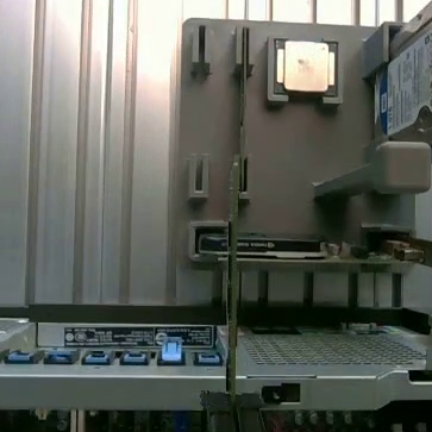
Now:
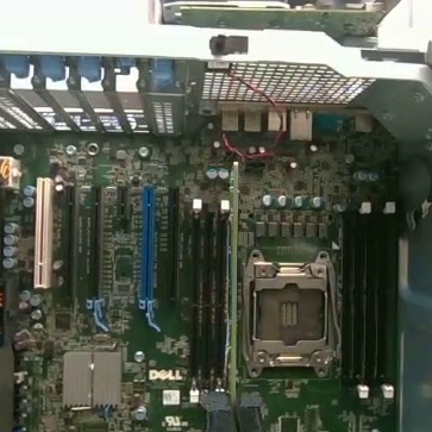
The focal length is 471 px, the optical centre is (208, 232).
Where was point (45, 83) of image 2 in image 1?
hidden
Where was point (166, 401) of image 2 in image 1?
out of view
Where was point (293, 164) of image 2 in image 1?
hidden
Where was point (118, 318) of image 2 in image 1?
out of view
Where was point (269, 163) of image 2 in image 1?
hidden
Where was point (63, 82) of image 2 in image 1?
hidden
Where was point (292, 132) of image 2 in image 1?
hidden
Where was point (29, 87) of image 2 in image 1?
hidden
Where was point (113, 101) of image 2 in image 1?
hidden
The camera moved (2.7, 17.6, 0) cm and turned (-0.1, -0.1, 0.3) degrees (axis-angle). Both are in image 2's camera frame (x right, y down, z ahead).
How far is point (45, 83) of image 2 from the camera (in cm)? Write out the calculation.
In image 1: hidden, so can't triangulate
Depth: about 27.3 cm
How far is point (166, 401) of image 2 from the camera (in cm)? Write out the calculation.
In image 1: out of view, so can't triangulate
Depth: about 37.6 cm
